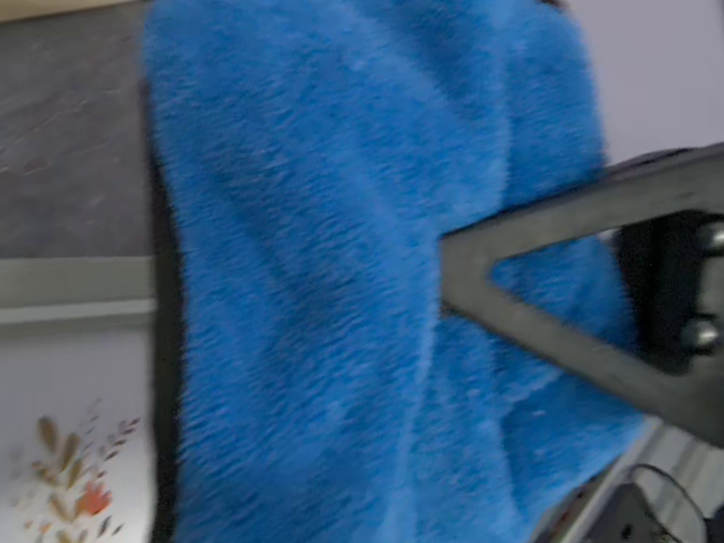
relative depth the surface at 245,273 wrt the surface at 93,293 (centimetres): -11.5
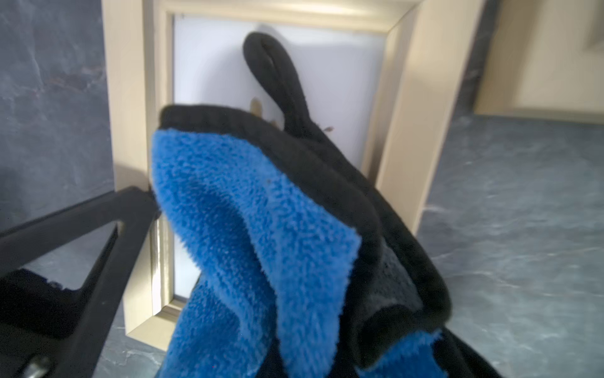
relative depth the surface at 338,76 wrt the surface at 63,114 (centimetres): -4.2
